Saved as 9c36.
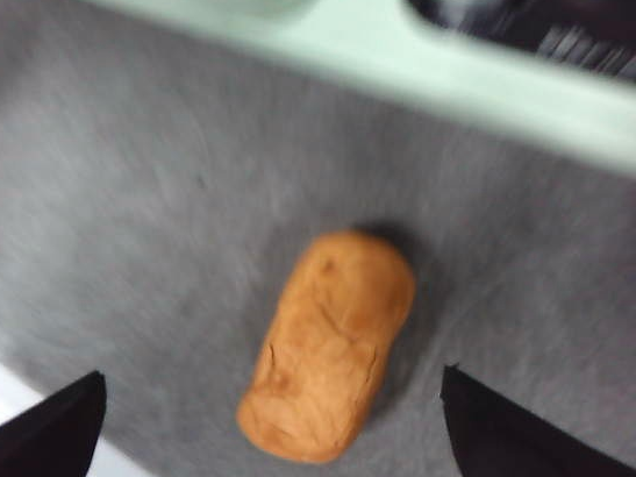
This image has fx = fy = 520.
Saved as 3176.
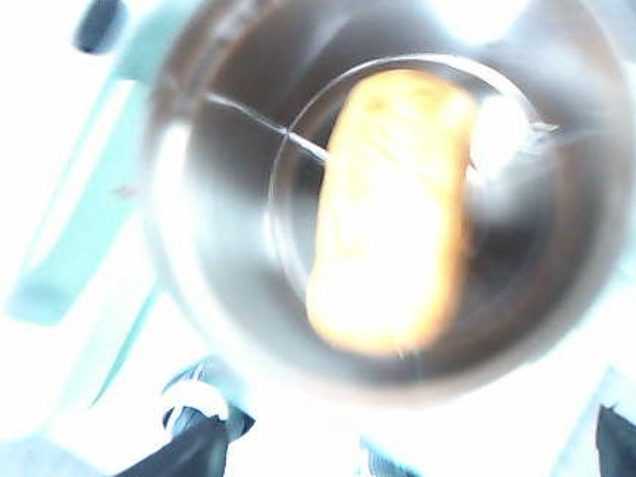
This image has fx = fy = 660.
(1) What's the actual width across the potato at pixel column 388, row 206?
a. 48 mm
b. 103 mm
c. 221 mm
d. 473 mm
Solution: a. 48 mm
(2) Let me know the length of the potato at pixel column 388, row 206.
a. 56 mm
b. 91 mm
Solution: b. 91 mm
